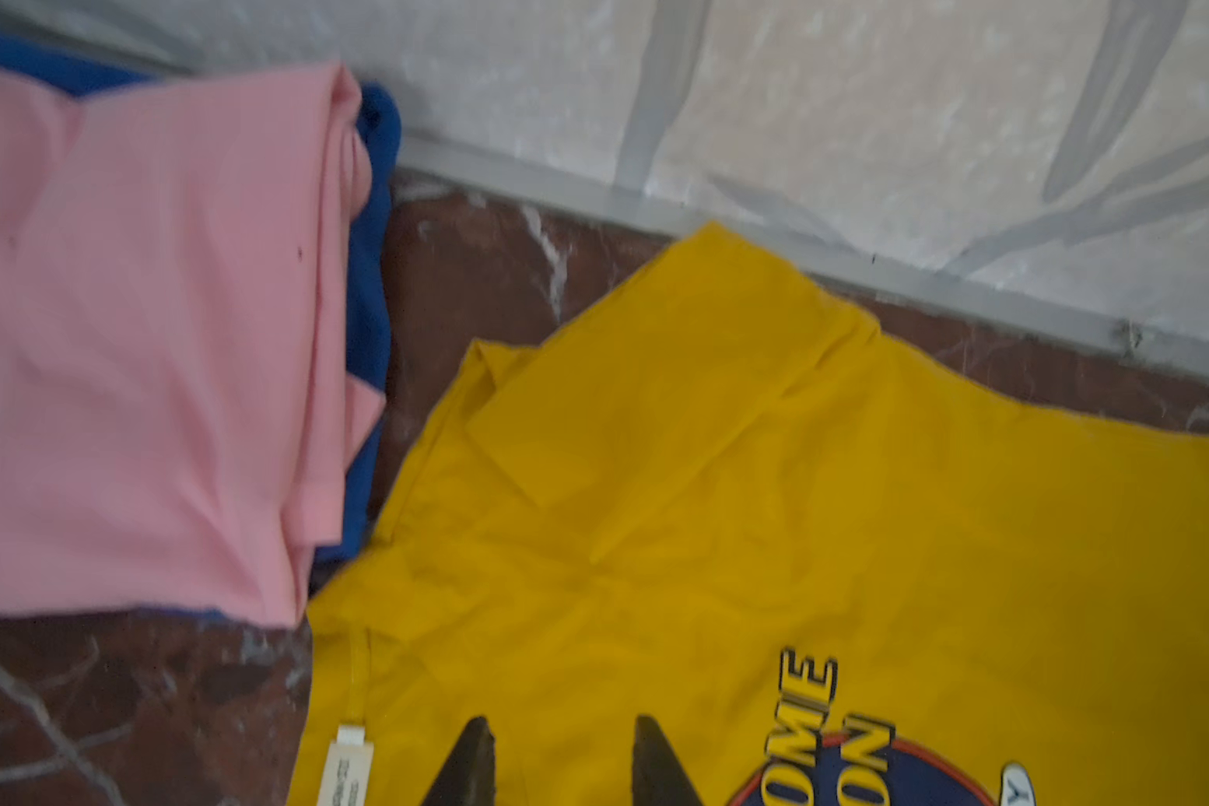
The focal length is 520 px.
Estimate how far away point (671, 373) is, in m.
0.26
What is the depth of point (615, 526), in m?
0.24
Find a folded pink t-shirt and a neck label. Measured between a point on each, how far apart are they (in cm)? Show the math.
Folded pink t-shirt: pixel (59, 348), depth ≈ 19.7 cm
Neck label: pixel (343, 800), depth ≈ 20.1 cm
Difference across the image ≈ 19.3 cm
Depth difference = 20.1 - 19.7 = 0.4 cm
Total distance = √(difference across the image² + depth difference²) = √(19.3² + 0.4²) = 19.3 cm
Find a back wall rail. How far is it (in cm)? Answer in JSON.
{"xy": [868, 267], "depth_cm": 31.8}
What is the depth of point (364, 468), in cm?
22.0
